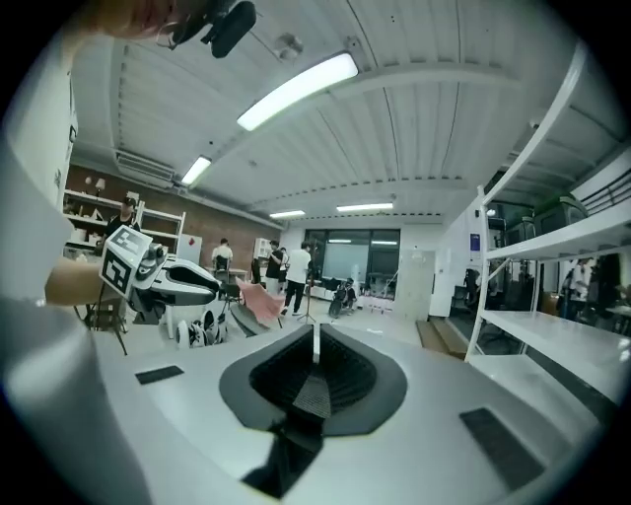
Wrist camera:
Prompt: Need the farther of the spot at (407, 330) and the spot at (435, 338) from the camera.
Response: spot at (407, 330)

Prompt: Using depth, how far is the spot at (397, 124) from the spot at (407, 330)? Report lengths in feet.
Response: 11.4

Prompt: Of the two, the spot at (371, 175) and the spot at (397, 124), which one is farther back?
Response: spot at (371, 175)

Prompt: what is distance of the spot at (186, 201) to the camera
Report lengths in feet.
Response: 10.2

